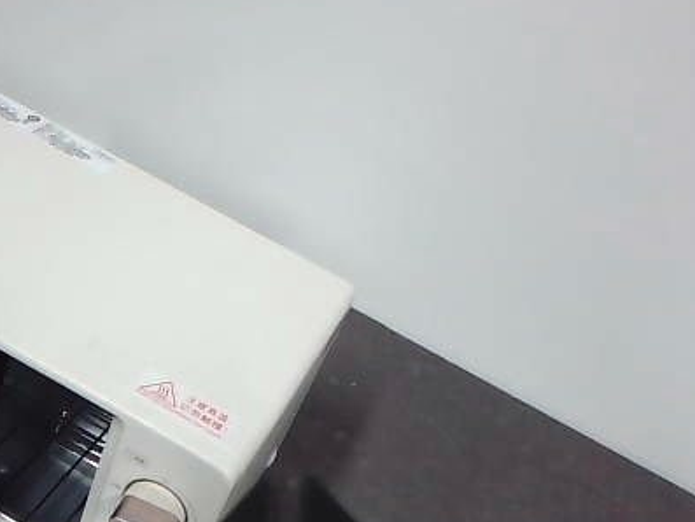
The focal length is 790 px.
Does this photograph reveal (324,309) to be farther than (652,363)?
No

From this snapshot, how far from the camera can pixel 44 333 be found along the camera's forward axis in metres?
0.392

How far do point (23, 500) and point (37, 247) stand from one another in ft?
0.605

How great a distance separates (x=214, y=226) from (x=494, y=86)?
1.059 feet

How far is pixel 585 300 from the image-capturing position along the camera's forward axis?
79.9 centimetres

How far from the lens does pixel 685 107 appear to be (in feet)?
2.289

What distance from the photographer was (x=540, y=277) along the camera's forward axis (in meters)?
0.802

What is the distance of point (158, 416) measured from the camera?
0.380 m

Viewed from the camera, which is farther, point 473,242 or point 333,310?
point 473,242

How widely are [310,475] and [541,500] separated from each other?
238mm

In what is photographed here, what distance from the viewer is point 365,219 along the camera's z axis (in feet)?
2.707

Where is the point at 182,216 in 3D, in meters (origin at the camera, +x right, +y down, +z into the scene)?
(-0.110, -0.030, 0.525)

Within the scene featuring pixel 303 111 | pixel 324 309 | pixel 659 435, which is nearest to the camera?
pixel 324 309

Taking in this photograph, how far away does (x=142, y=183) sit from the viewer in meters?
0.538

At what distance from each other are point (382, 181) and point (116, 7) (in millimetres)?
314

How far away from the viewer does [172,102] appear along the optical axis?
32.18 inches

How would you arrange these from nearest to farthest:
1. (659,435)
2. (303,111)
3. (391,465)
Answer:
1. (391,465)
2. (303,111)
3. (659,435)

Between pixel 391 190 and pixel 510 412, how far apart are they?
10.62 inches

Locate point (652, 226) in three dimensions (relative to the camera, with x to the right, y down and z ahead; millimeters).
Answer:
(275, -30, 749)

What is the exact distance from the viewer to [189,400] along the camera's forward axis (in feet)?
1.304

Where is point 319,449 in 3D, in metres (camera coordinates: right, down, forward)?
(-0.025, 0.168, 0.693)

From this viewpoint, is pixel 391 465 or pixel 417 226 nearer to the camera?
pixel 391 465

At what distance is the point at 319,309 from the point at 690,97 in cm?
39.1
